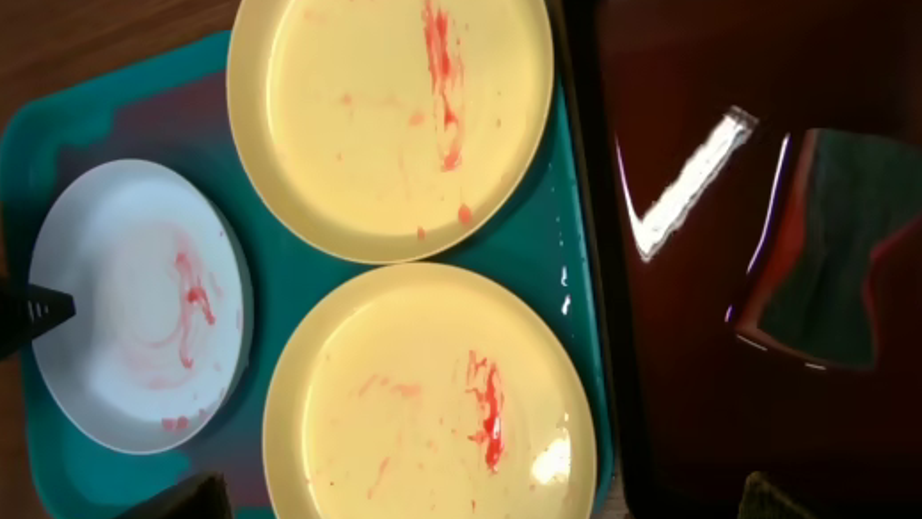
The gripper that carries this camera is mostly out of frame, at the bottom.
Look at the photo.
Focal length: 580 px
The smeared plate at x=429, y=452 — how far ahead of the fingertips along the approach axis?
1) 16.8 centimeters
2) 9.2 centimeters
1

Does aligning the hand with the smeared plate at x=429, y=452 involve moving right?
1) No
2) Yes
1

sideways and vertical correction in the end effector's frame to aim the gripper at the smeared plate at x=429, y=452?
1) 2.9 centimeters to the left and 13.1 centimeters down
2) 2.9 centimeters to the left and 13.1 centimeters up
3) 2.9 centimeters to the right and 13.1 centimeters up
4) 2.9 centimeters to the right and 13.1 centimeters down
1

